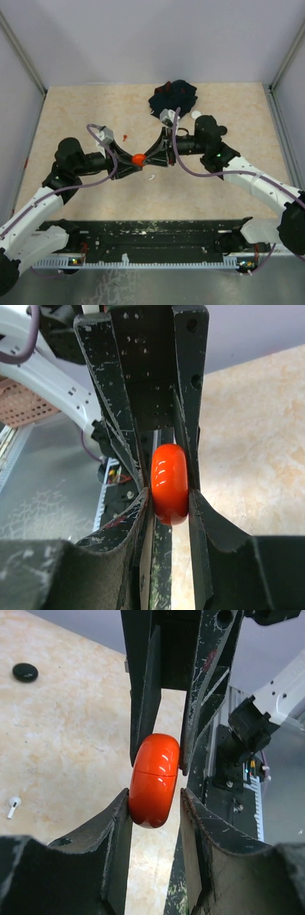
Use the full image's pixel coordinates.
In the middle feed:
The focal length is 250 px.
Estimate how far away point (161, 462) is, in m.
0.14
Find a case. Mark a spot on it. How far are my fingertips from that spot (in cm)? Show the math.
Where the fingertips would meet: at (174, 493), depth ≈ 14.9 cm
Case: at (169, 483), depth ≈ 13.0 cm
Ahead = object depth - fingertip depth = 13.0 - 14.9 = -1.9 cm
Right of the fingertips ≈ -0.2 cm
Down from the fingertips ≈ -0.8 cm
Total distance = √(ahead² + right² + down²) = √((-1.9)² + (-0.2)² + (-0.8)²) = 2.1 cm
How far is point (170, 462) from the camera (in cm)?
13.6
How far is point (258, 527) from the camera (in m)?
0.39
